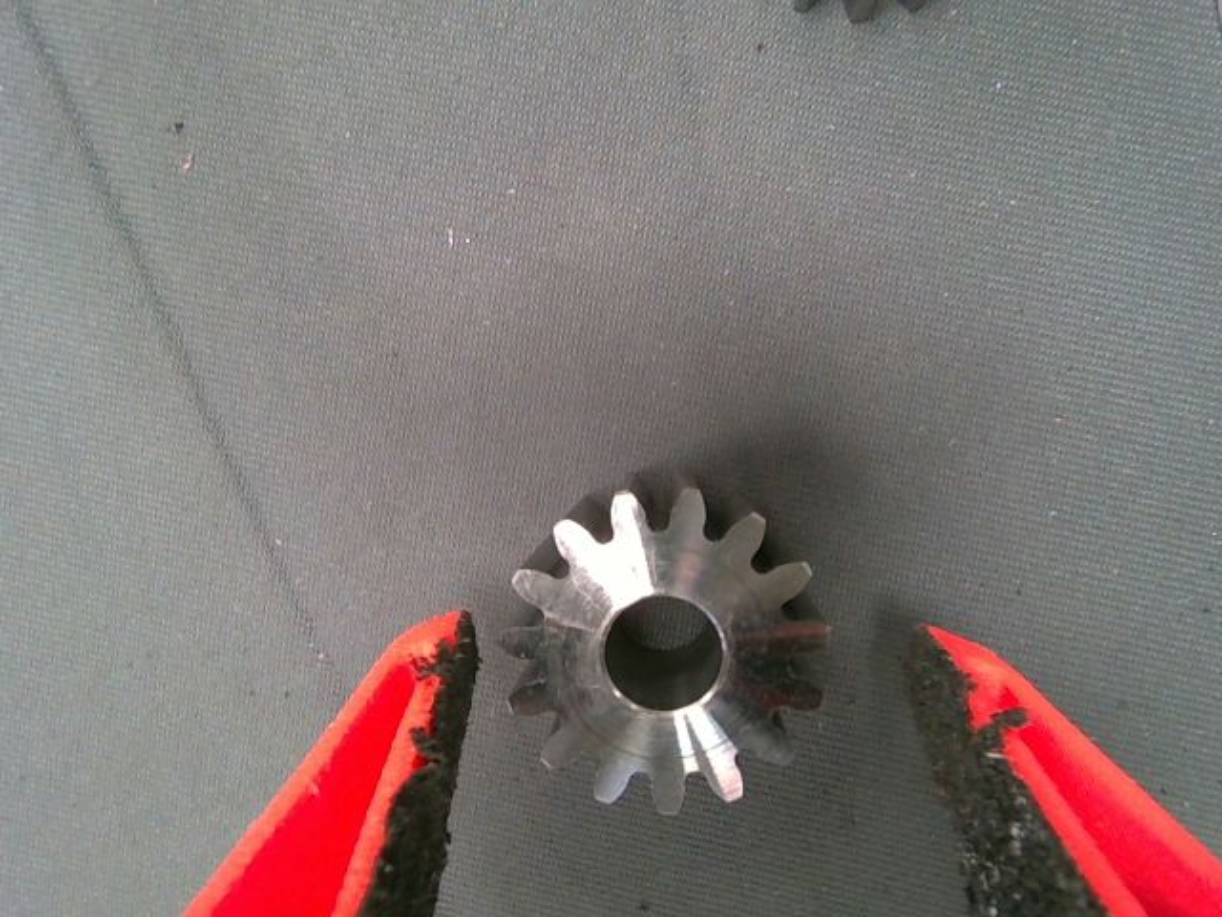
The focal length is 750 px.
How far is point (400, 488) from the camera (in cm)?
11.9
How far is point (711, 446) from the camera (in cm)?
11.4
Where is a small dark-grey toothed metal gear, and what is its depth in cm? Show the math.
Position in the image: (669, 715)
Edges: (530, 659), (822, 642)
Span in the image = sqrt((822 - 530)^2 + (659 - 642)^2) = 292 px
Actual span: about 4.0 cm
Depth = focal length * actual span / span in the image = 750 * 4.0 / 292 = 10.3 cm
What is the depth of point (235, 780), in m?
0.125
